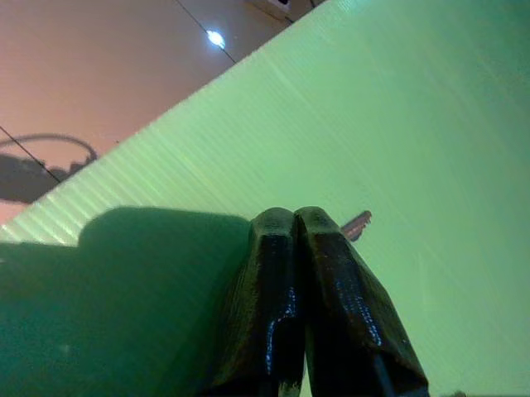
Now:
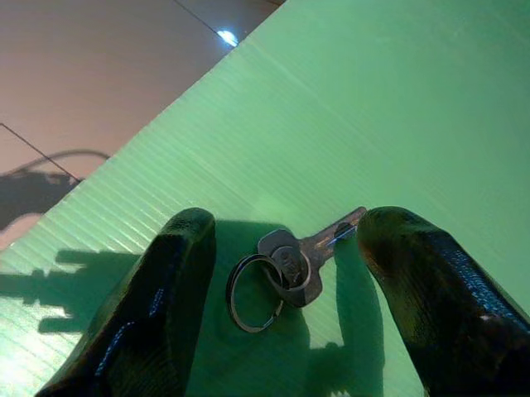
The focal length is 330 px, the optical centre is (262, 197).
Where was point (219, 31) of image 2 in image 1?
[209, 31]
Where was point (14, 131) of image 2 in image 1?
out of view
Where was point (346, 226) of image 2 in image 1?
moved
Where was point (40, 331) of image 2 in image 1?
moved
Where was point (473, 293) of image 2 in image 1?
on the gripper
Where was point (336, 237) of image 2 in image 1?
moved
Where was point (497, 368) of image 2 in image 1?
on the gripper
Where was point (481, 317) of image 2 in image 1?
on the gripper
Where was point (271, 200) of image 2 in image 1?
hidden
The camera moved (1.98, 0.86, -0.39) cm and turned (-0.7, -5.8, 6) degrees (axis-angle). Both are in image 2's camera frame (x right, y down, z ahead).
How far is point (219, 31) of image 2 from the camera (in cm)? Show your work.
Same point in image 1: (209, 31)
Lens distortion: small
Without the rotation = (209, 31) rotated by (0.7, 5.8, -6) degrees = (225, 33)
Disparity in x = 225 - 219 = 6 px, too small to triangulate
Estimated depth: about 81.1 cm
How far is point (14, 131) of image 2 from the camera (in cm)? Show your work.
Same point in image 1: out of view, so can't triangulate
Estimated depth: about 55.9 cm
